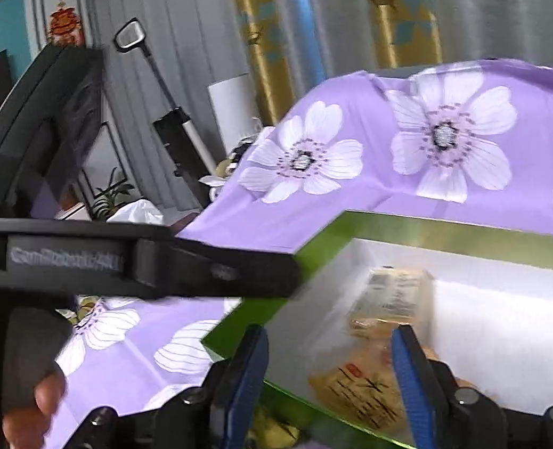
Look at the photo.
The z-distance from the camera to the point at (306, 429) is 7 inches.
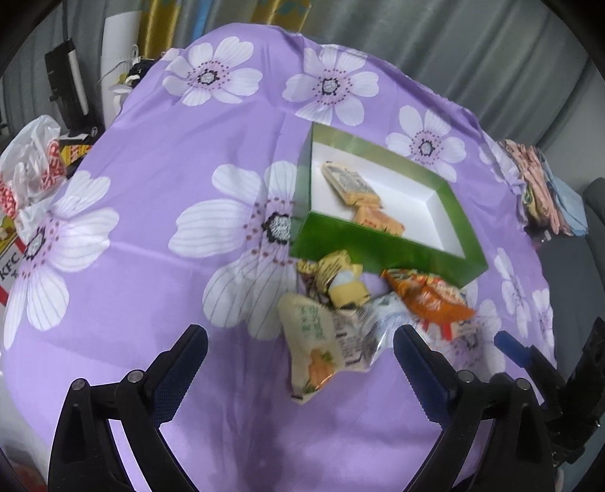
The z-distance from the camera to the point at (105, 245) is 7 inches.
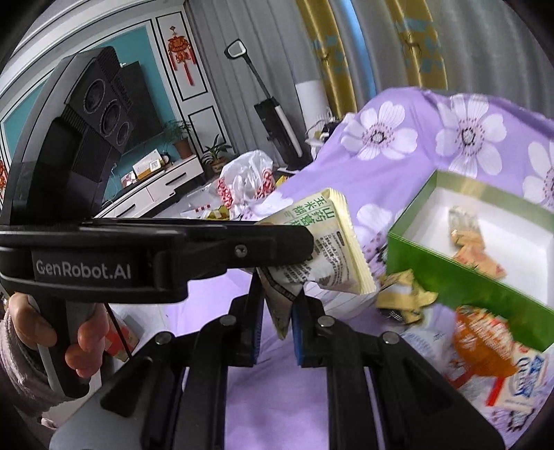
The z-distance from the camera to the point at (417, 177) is 15 inches.
